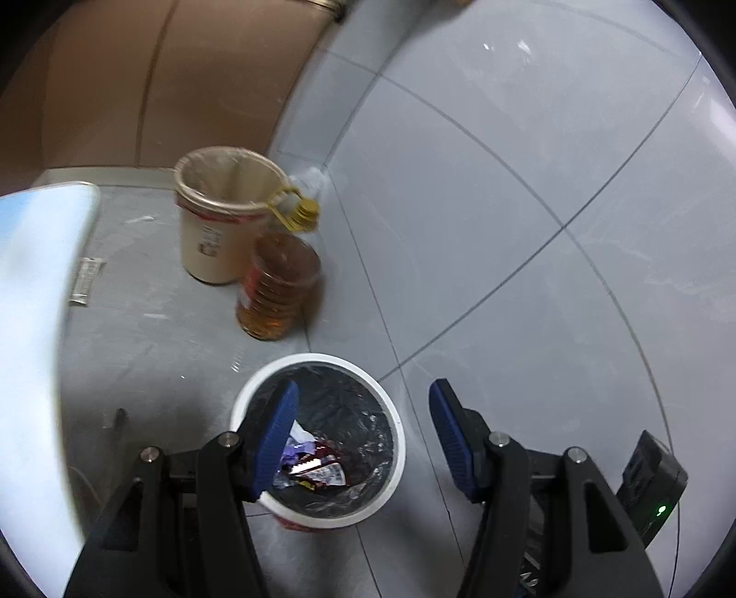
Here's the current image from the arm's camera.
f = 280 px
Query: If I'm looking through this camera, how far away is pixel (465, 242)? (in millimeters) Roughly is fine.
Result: 328
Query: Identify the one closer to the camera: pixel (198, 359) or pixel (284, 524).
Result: pixel (284, 524)
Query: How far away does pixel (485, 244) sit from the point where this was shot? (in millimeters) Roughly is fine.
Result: 303
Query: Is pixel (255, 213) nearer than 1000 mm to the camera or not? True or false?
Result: True
